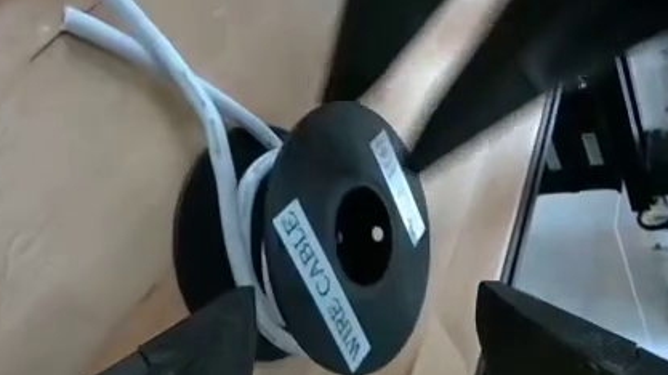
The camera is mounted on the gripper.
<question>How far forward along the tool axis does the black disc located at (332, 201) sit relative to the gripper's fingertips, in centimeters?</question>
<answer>1.6 centimeters</answer>
